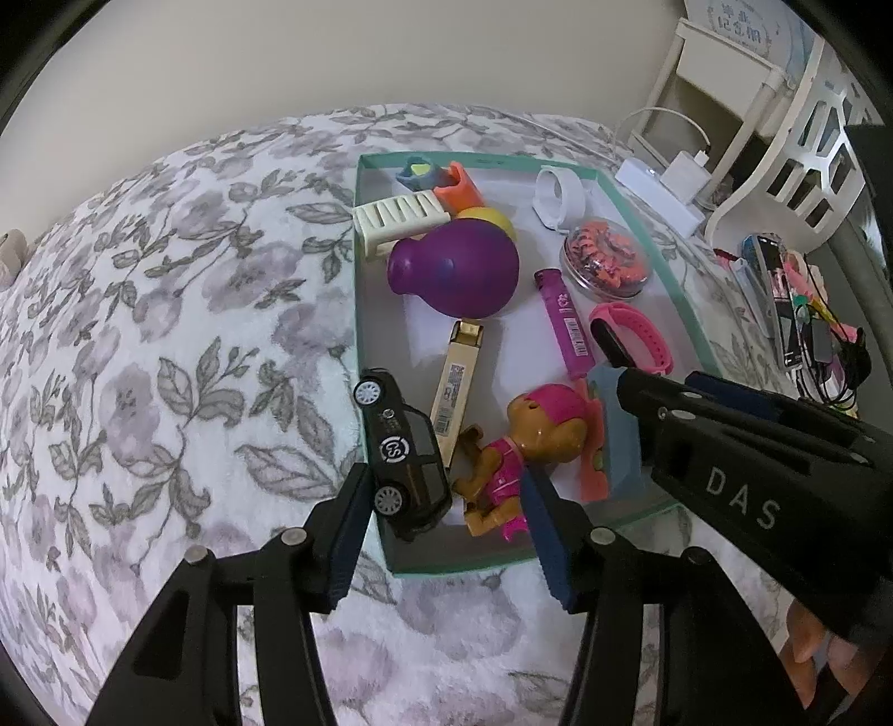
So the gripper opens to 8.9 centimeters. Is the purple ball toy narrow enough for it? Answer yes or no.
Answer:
yes
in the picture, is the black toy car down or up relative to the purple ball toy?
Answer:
down
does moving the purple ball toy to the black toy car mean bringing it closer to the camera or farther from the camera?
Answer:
closer
